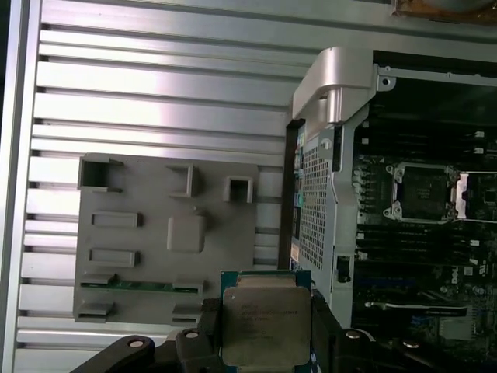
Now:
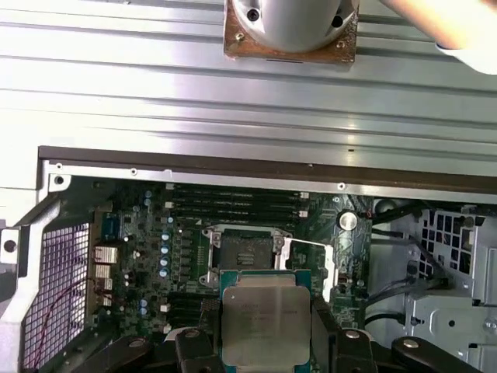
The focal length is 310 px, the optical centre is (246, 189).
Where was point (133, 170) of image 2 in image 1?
[449, 74]
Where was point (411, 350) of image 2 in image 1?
on the gripper
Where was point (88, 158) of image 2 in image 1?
[414, 62]
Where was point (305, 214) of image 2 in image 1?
[480, 151]
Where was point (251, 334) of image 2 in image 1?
moved
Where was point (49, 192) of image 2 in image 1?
[377, 91]
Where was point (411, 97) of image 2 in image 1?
out of view
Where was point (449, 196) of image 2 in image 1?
out of view
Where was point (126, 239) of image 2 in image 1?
hidden
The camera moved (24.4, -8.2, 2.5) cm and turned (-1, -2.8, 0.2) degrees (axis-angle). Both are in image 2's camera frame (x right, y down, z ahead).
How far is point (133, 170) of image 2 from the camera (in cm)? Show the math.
Match in image 1: (449, 74)
Lens distortion: small
Without the rotation = (449, 74) rotated by (1, 2.8, -0.2) degrees = (472, 63)
Shift in x = 472 − 133 = 339 px
Pixels from centre = 472 − 246 = 226 px
Depth = (focal length × move right − pixels from centre × move ahead) ÷ shift = (310 × 24.4 − 226 × 2.5) ÷ 339 = (7564 − 565) ÷ 339 = 6999 ÷ 339 = 20.6 cm
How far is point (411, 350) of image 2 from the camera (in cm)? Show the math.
Match in image 1: it moves with the camera, so can't triangulate
Estimated depth ≈ 10.3 cm
